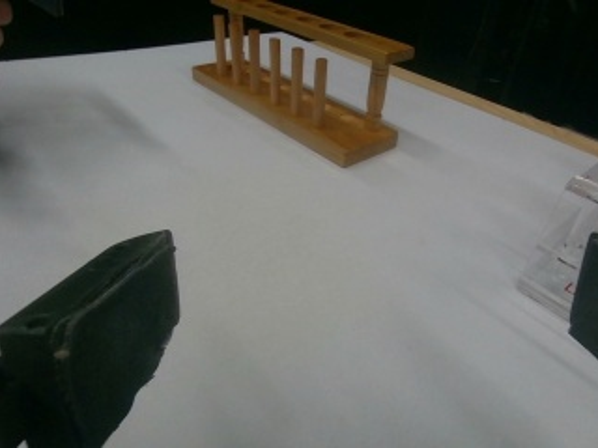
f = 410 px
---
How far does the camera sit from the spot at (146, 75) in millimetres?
470 mm.
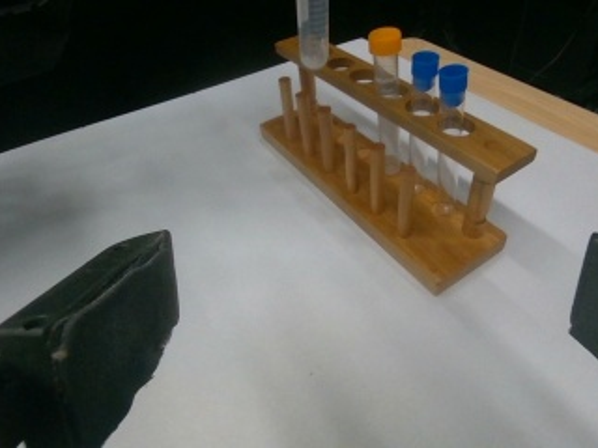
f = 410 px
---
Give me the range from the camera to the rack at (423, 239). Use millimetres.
274 mm.
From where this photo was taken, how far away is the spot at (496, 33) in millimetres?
1352 mm.
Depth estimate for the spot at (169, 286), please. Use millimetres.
87 mm.
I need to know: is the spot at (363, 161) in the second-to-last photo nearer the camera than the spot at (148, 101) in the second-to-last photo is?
Yes.
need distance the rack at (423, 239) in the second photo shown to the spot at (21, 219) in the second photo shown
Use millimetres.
331 mm.
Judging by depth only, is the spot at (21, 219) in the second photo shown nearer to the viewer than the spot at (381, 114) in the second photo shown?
No.
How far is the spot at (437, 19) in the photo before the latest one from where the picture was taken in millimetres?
1429 mm.
